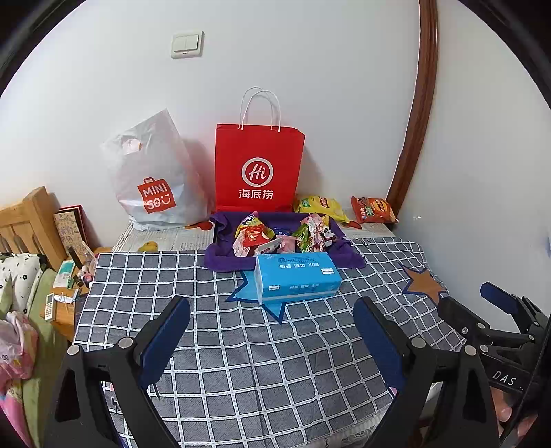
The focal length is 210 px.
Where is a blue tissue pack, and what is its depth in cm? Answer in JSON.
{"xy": [284, 277], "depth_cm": 37.5}
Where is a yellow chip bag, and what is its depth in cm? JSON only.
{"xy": [312, 204], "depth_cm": 67.3}
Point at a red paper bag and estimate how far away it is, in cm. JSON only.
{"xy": [257, 161], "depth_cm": 53.0}
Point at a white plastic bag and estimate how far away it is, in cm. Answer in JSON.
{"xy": [154, 174], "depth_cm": 44.1}
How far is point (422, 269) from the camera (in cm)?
52.1
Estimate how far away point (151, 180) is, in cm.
45.2
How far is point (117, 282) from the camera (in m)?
0.364
